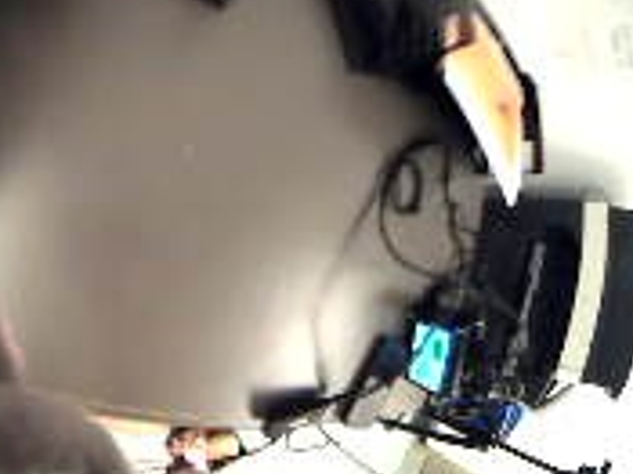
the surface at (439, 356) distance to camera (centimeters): 37.6
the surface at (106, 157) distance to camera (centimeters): 18.1
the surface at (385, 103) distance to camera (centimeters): 36.2
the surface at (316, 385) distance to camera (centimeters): 32.9
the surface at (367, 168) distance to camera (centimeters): 34.6
